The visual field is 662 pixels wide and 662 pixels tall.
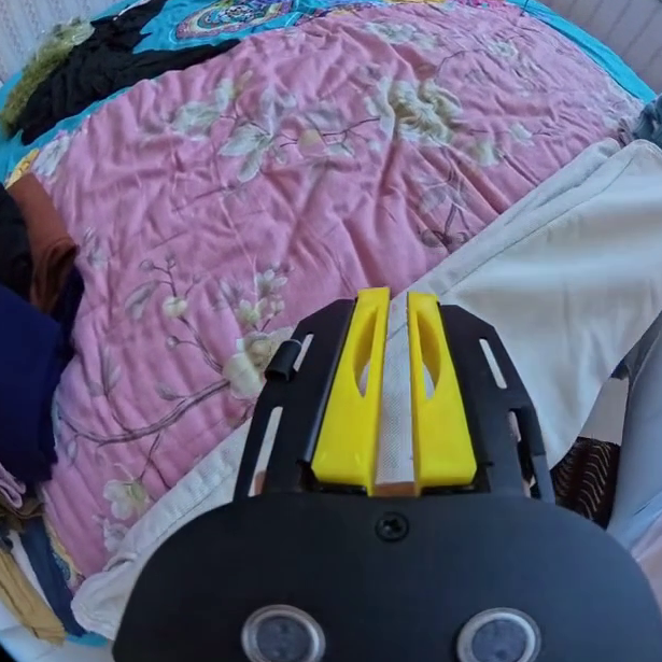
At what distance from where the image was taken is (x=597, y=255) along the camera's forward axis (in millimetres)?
286

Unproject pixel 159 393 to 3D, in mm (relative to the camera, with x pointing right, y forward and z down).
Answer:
(-194, 318, 73)

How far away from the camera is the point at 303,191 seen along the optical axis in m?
0.370

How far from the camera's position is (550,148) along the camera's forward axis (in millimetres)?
353

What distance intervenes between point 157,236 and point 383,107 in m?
0.392

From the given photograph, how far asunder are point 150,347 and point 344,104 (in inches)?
17.55

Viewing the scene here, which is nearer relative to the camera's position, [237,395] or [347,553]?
[347,553]

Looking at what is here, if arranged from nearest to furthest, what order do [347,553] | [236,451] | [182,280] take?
1. [347,553]
2. [236,451]
3. [182,280]

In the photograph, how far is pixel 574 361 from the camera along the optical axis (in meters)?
0.285

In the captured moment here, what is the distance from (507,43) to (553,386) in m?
0.817

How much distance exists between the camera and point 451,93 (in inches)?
15.62

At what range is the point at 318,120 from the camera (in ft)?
1.304

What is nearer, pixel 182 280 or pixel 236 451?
pixel 236 451

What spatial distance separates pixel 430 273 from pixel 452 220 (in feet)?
0.345

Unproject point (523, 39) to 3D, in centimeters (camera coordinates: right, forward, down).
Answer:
(47.0, 44.2, -78.0)

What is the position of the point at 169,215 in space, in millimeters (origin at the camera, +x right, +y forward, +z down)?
(-225, 367, -143)

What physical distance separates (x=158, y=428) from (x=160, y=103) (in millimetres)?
536

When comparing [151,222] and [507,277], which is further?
[151,222]

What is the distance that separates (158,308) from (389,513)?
0.363 meters

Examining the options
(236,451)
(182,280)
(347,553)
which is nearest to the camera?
(347,553)

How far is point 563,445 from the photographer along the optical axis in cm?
27.4

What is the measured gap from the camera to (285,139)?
0.391 m

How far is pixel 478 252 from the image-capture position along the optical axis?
11.64 inches
